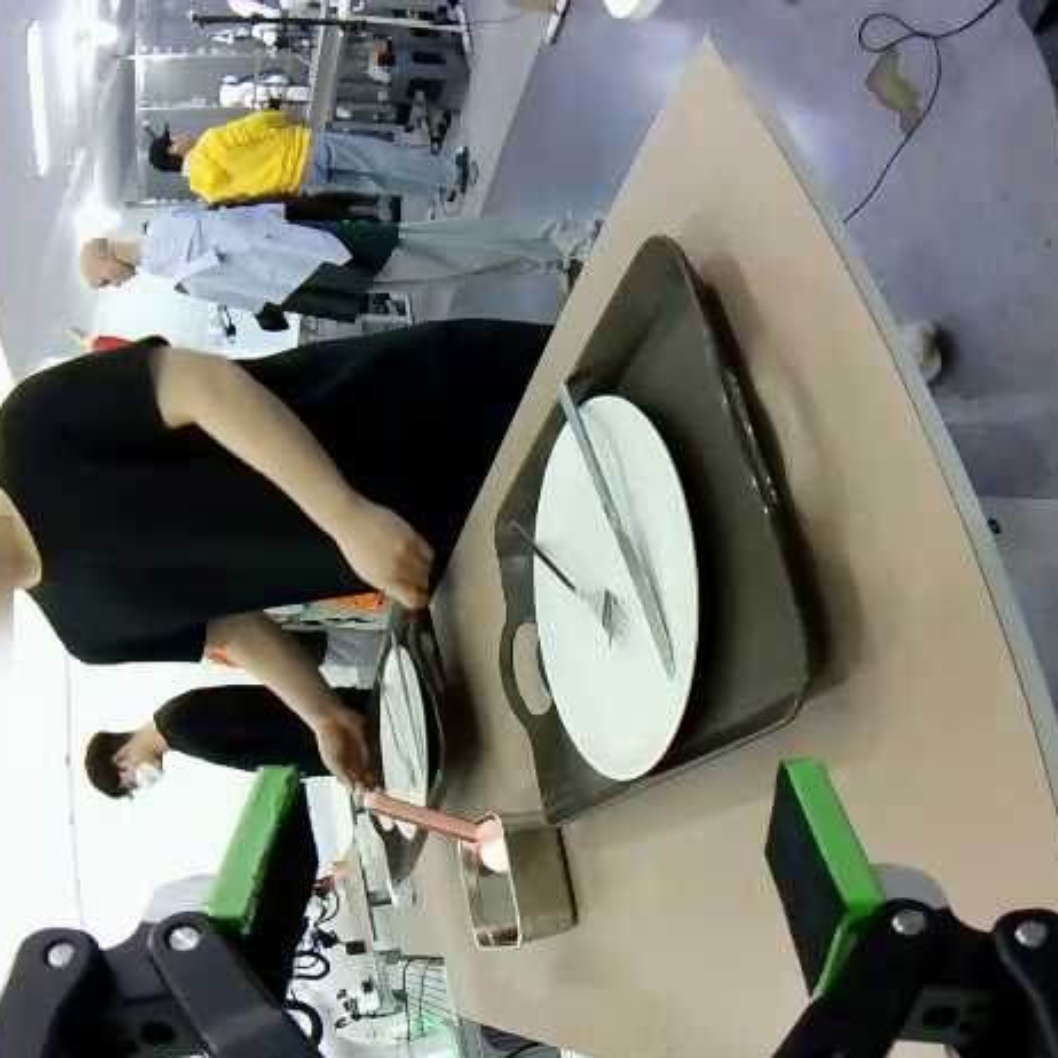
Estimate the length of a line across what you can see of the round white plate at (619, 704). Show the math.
Actual size: about 25.2 cm
Opposite edges: (616, 399), (616, 779)
Size in the image = 779 - 399 = 380 px
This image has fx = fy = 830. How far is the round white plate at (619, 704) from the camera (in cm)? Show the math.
Distance from the camera = focal length * actual size / size in the image = 830 * 25.2 / 380 = 55.0 cm
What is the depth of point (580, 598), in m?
0.613
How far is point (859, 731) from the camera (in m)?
0.358
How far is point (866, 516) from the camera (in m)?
0.352
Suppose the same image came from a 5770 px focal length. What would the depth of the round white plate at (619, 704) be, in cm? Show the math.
Distance from the camera = focal length * actual size / size in the image = 5770 * 25.2 / 380 = 382.6 cm
